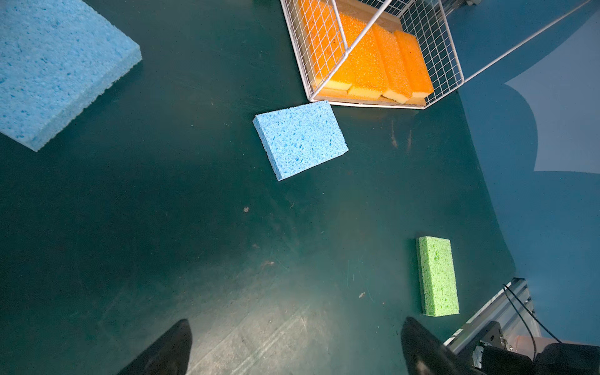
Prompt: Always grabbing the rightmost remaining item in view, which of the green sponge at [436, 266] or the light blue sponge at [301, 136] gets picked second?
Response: the light blue sponge

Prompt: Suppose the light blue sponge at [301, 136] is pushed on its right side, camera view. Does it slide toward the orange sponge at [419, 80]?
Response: no

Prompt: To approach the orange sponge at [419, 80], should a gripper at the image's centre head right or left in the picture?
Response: right

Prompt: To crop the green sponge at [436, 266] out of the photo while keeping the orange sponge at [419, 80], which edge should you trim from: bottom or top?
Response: bottom

